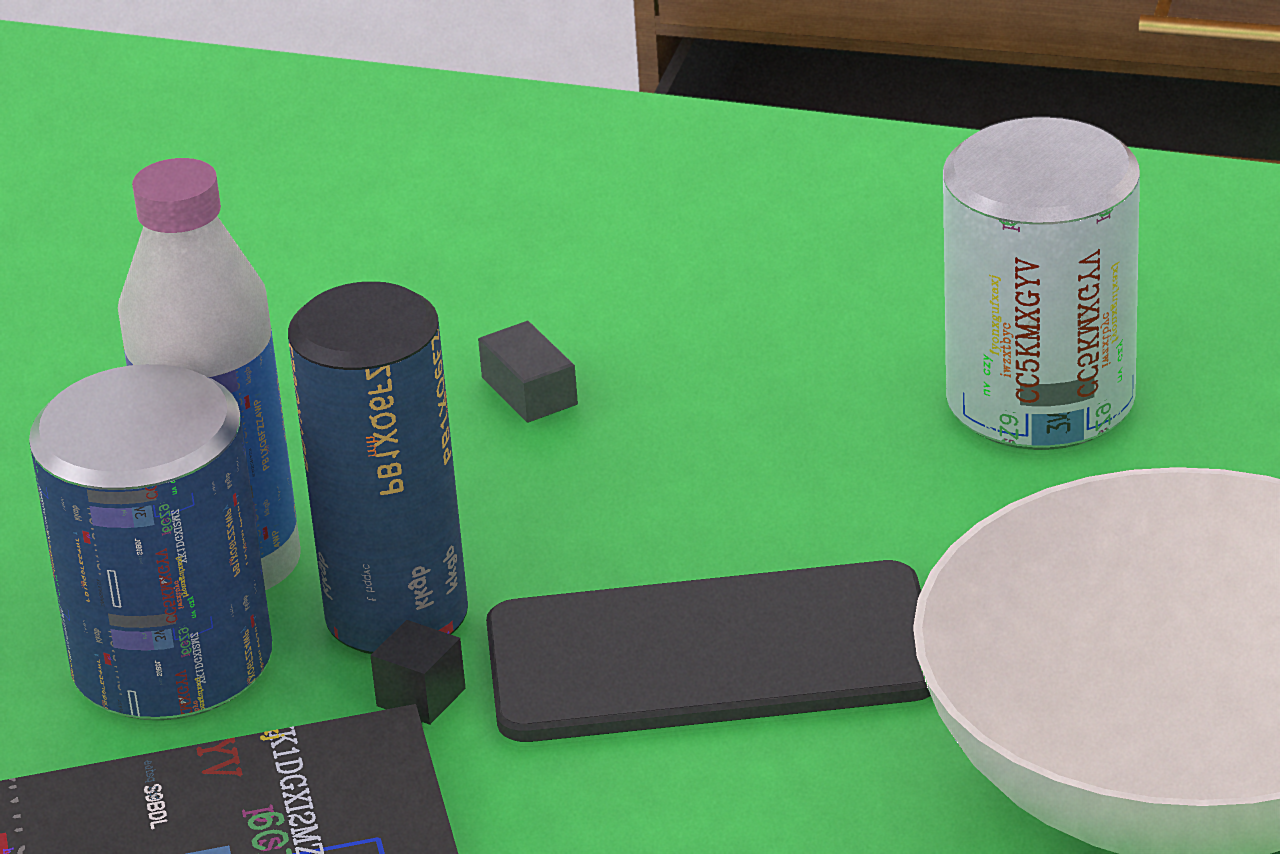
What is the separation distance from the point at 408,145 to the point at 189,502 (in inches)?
16.14

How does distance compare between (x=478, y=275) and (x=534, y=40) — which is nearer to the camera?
(x=478, y=275)

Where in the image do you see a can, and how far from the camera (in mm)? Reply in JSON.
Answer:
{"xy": [378, 461], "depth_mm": 1355}

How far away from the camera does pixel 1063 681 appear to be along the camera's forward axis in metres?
1.36

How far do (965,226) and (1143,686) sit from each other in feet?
0.64

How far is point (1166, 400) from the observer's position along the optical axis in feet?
4.97

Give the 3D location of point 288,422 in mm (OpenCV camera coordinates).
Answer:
(-140, -2, 1539)

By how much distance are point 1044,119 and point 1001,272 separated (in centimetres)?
7.3

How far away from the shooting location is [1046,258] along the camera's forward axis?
1439 millimetres

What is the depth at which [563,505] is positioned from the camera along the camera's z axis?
4.860ft

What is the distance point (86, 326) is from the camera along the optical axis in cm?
160.5

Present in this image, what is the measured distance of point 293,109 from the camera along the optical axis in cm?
174.5

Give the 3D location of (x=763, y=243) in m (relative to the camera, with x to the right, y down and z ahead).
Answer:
(0.052, -0.077, 1.628)

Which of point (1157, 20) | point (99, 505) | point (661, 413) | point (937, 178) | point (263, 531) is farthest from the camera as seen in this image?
point (1157, 20)

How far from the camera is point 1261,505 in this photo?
1364mm

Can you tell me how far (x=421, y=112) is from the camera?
173.6 centimetres

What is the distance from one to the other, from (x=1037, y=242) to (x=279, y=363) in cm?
32.9

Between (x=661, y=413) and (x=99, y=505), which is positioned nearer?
(x=99, y=505)
